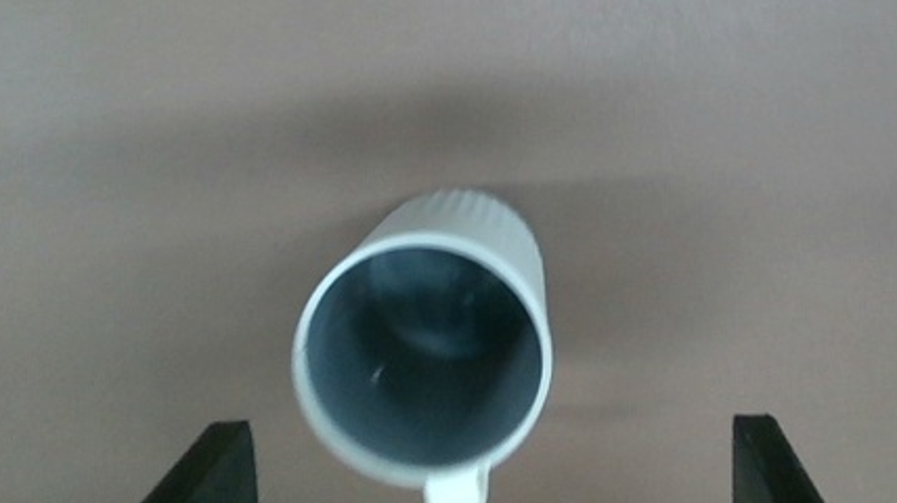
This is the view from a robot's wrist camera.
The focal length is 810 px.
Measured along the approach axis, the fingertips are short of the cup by 18.4 cm.
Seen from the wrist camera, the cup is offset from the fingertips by 4.1 cm left.
